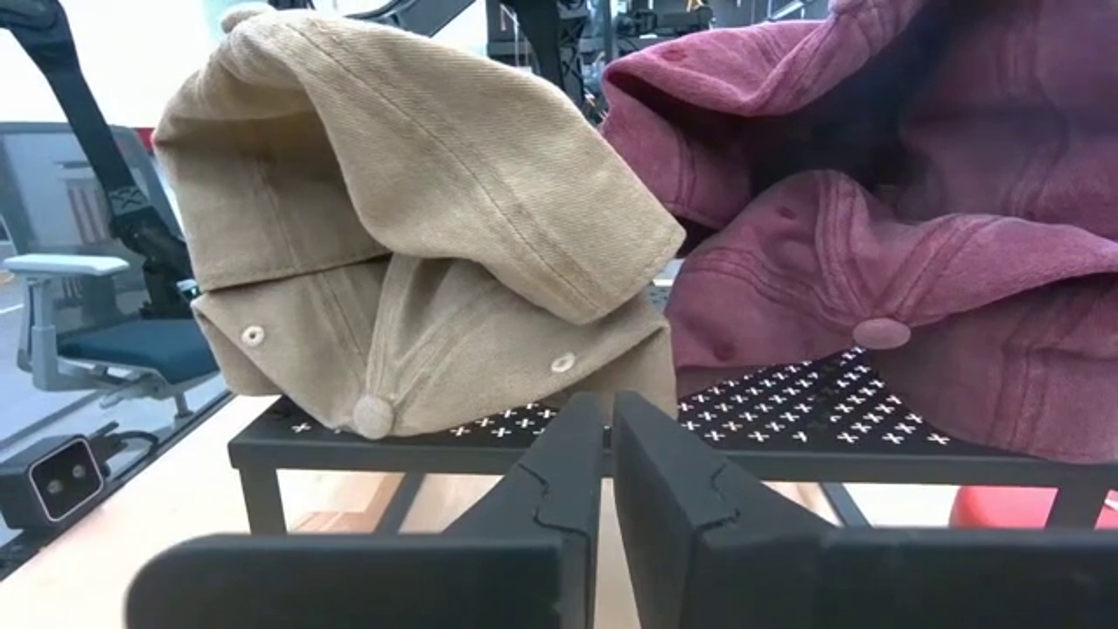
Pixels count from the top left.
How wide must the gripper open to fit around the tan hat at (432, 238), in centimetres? 19.0 cm
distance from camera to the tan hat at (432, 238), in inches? 7.4 in
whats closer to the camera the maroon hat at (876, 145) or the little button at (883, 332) The little button
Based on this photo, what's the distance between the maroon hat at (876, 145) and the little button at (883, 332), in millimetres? 96 mm
